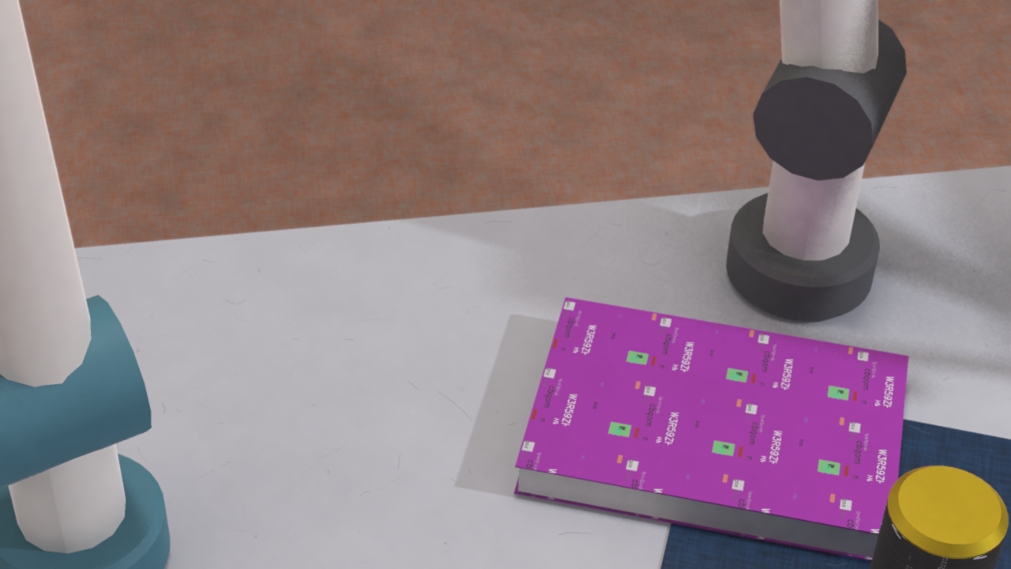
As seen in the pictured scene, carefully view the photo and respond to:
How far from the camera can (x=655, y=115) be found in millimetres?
2343

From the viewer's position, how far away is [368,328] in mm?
1072

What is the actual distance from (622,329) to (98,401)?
1.078 feet

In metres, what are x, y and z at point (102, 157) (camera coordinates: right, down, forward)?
(-0.499, -0.157, 2.253)

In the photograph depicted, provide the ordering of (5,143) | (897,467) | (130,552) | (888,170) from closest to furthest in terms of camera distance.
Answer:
1. (5,143)
2. (130,552)
3. (897,467)
4. (888,170)

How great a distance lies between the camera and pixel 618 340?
3.399ft

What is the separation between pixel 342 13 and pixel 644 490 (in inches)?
64.59

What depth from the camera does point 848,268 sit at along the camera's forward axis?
106.9 centimetres

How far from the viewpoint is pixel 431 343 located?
1064mm

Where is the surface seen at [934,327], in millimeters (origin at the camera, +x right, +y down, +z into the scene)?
(256, 26, 1084)

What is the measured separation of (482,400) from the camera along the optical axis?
1031 mm

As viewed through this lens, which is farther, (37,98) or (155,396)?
(155,396)

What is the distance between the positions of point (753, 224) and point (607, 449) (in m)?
0.20

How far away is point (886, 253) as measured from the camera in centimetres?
113.2

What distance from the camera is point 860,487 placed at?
95.9 centimetres

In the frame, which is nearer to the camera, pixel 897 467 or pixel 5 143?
pixel 5 143

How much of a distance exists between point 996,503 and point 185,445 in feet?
1.44
